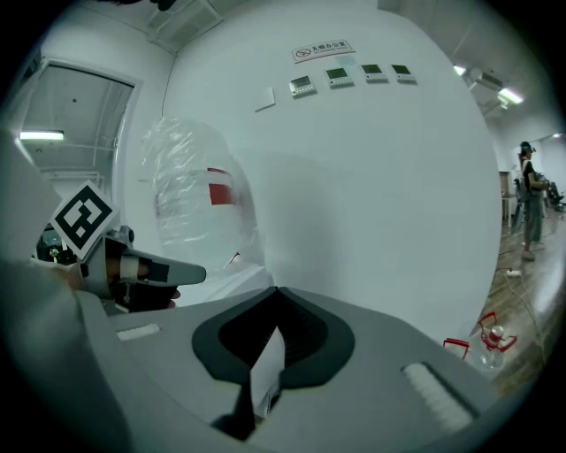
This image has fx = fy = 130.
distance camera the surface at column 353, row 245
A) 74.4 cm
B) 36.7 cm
B

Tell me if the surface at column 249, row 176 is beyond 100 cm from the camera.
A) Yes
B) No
B

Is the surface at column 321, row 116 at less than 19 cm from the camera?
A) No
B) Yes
A

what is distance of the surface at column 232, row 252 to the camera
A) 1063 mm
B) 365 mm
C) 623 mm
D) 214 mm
B

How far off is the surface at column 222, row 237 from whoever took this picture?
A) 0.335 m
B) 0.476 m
A

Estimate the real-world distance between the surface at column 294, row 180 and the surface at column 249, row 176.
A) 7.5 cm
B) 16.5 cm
B

